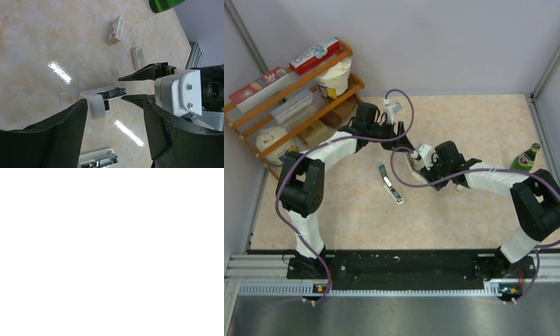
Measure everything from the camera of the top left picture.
The distance from the fingertips to the staples at (116, 31) is 193 mm.
